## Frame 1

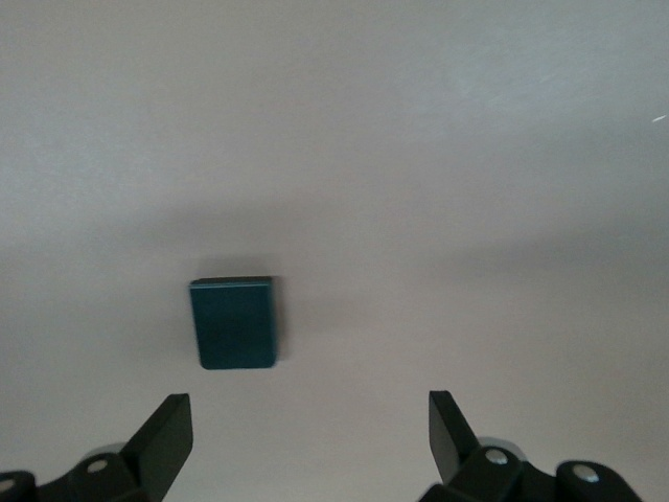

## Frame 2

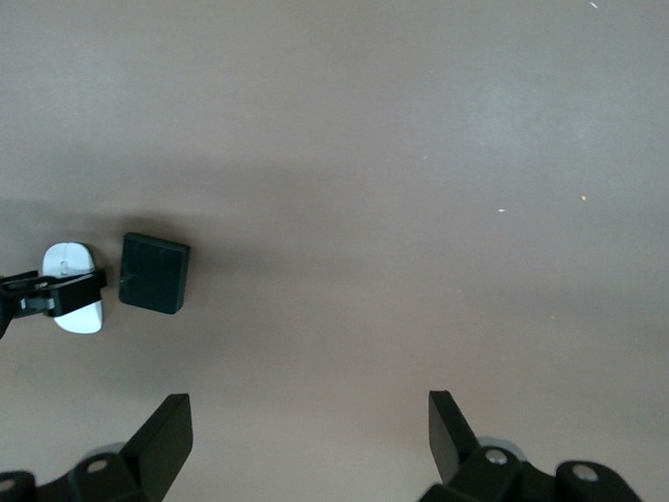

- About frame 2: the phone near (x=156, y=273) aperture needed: 74 mm.
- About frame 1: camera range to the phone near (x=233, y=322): 351 mm.
